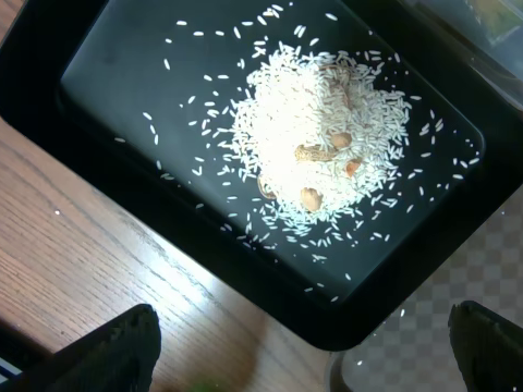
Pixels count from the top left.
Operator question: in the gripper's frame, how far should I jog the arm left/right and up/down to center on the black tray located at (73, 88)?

15.0 cm to the left; 3.5 cm up

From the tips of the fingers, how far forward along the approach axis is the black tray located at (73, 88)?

Approximately 16.7 cm

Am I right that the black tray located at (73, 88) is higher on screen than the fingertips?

Yes

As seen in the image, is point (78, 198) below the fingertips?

No

